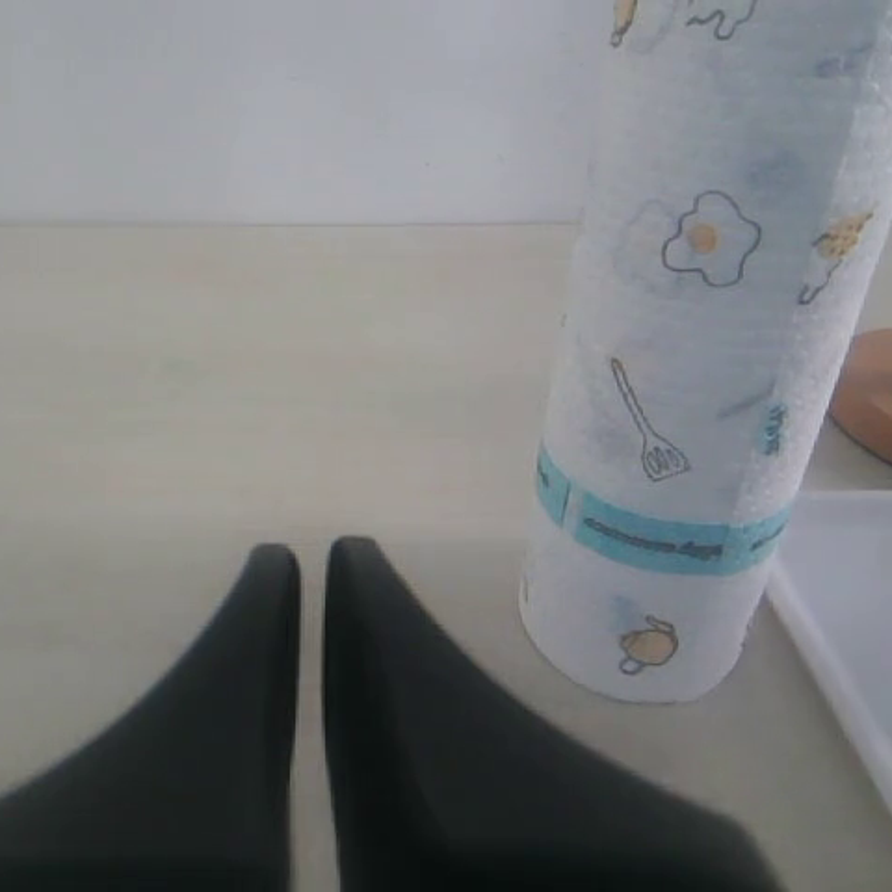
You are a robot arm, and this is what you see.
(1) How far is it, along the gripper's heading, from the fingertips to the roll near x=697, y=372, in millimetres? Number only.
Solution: 138
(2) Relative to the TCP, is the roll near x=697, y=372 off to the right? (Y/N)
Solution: Y.
